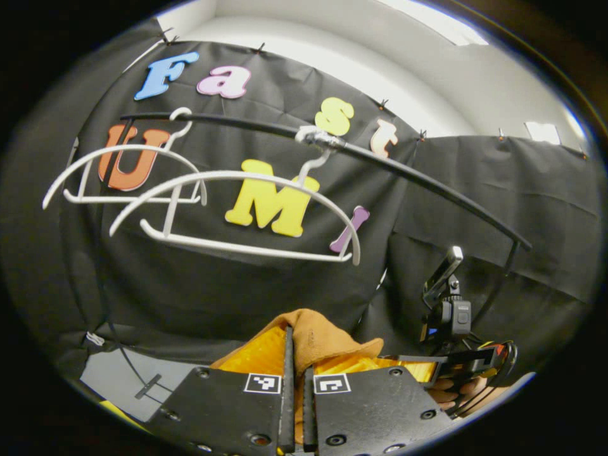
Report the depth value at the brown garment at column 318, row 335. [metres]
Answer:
0.102 m.
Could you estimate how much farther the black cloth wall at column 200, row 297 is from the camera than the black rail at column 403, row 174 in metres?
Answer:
0.498 m.
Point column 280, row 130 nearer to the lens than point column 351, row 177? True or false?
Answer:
True.
